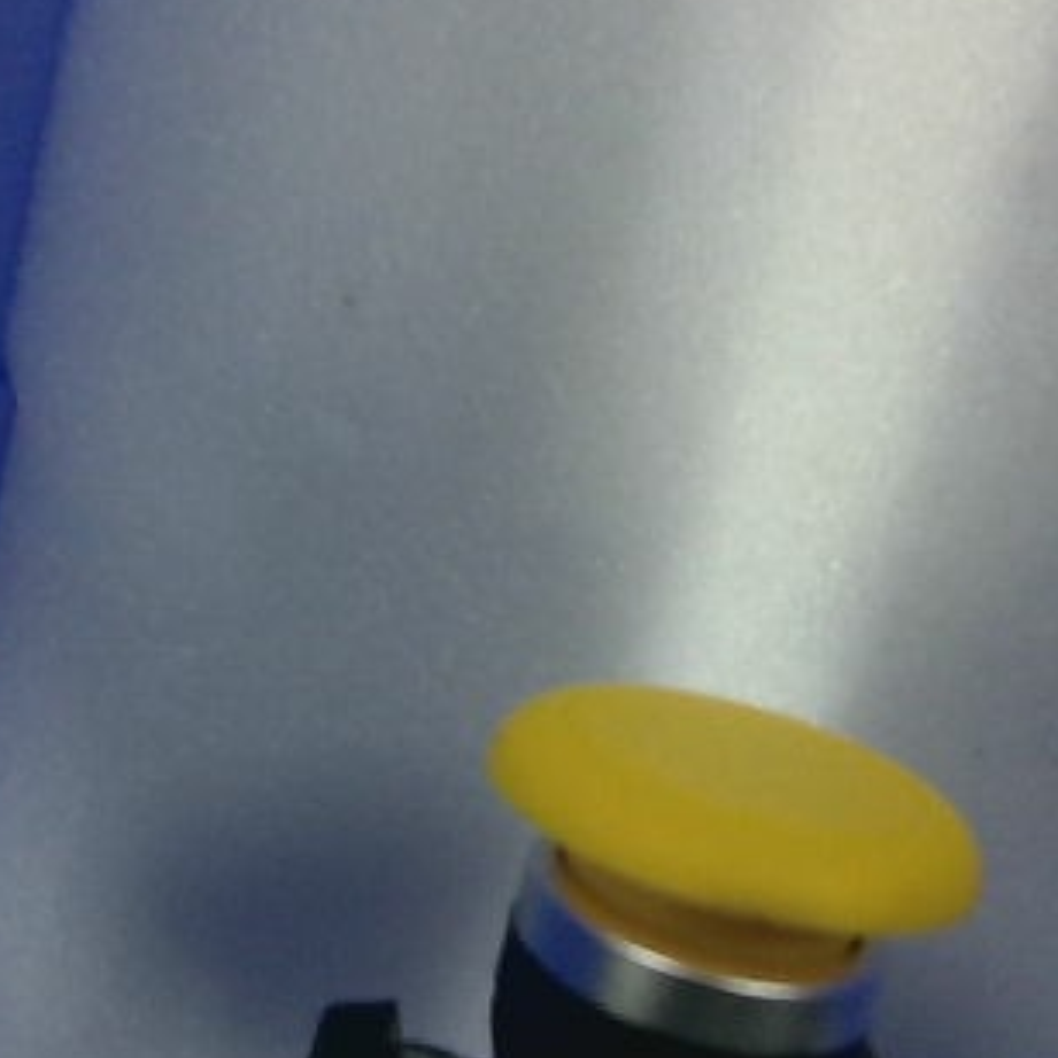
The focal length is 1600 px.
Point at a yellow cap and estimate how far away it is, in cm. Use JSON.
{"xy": [739, 811], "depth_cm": 14.5}
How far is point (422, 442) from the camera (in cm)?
17.2
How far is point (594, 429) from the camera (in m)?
0.170
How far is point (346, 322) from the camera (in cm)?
17.0
